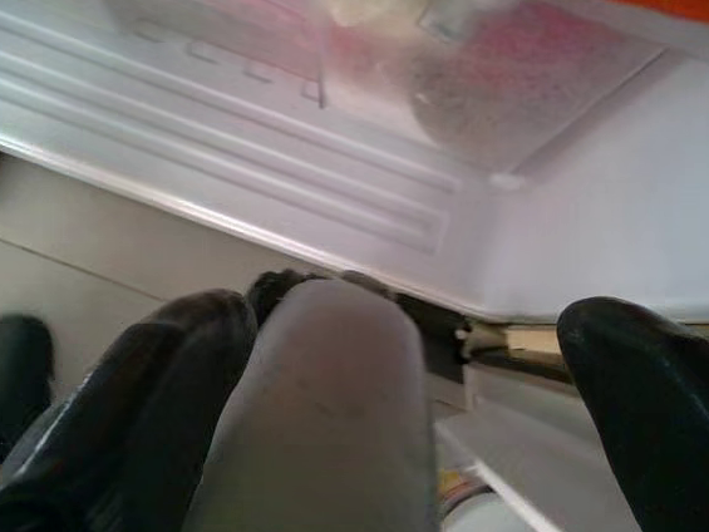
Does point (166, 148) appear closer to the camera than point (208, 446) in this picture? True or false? false
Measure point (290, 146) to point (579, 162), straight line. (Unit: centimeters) 23.2
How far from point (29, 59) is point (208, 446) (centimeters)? 49.0
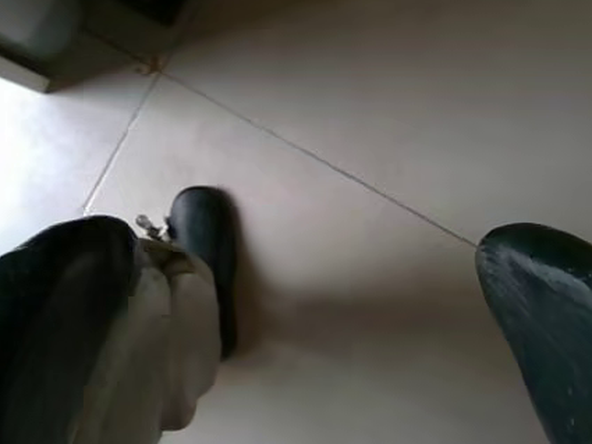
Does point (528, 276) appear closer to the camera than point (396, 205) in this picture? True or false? true
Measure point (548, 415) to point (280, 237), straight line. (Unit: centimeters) 55.6
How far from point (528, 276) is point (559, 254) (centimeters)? 0.6
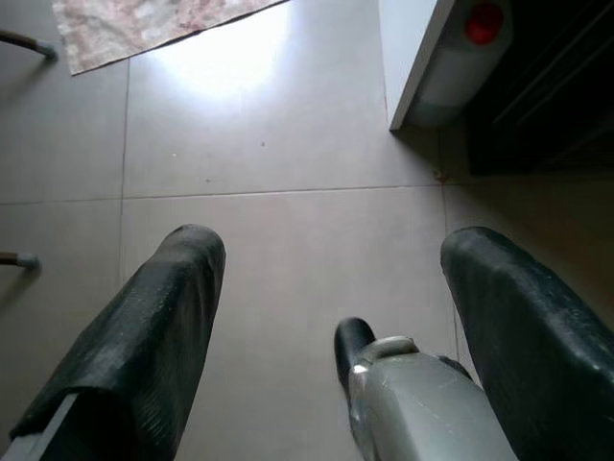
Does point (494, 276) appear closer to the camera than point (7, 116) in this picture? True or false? true
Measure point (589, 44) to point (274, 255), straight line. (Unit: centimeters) 51.7
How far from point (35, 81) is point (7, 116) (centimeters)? 9.2
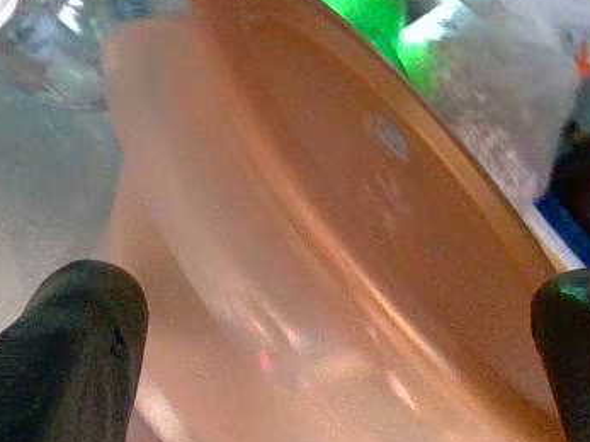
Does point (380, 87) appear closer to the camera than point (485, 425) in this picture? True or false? false
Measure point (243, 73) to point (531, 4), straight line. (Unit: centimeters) 32.0
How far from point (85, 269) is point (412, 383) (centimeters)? 4.7
